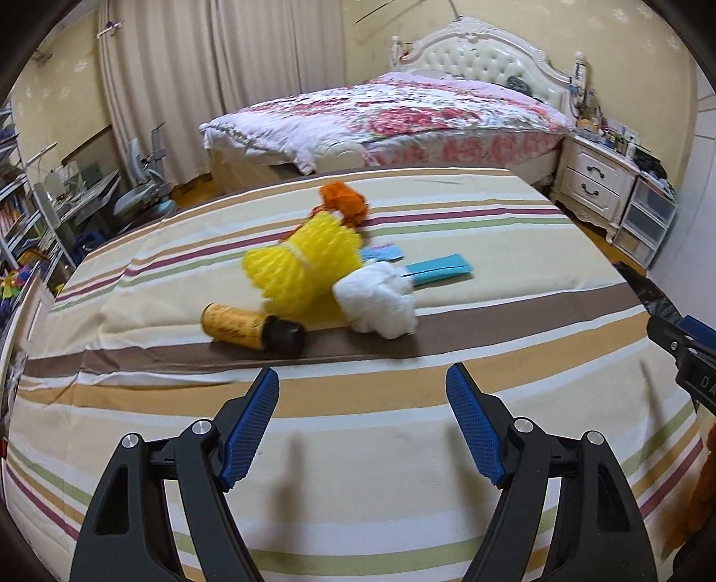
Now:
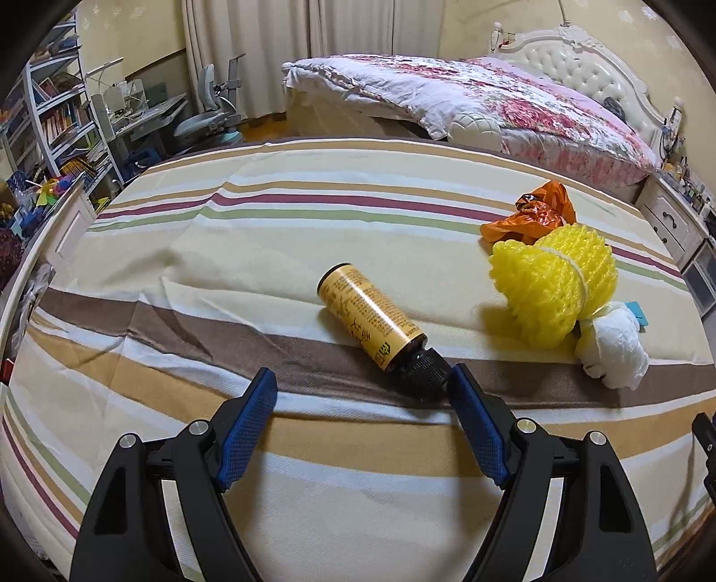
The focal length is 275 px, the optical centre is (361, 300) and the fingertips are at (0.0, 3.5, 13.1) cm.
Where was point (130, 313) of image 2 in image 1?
[81, 358]
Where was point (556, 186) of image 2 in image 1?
[331, 185]
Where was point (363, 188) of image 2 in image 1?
[214, 240]
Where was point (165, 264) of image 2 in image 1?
[99, 322]
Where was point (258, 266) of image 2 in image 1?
[145, 311]
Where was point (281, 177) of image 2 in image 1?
[166, 246]
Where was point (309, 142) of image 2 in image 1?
[189, 212]
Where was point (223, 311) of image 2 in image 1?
[127, 342]
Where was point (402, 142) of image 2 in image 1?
[252, 192]
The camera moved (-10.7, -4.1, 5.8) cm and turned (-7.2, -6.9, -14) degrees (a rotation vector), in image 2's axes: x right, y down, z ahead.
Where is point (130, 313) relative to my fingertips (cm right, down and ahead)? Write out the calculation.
Match in image 1: (81, 358)
Lens distortion: too large to triangulate
Estimated depth ≈ 13.9 cm
Right of the camera ≈ -15.9 cm
Down from the camera ≈ 0.9 cm
From the fingertips = (right, down, depth) - fingertips = (-15.9, 0.9, 13.9) - (0.0, 3.5, 13.1) = (-15.9, -2.6, 0.8) cm
Between the fingers? no
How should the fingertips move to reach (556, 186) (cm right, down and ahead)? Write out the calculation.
Match in image 1: (331, 185)
Lens distortion: too large to triangulate
Estimated depth ≈ 13.6 cm
Right of the camera ≈ 12.9 cm
Down from the camera ≈ -7.5 cm
From the fingertips = (right, down, depth) - fingertips = (12.9, -7.5, 13.6) - (0.0, 3.5, 13.1) = (12.9, -11.0, 0.5) cm
Between the fingers? no
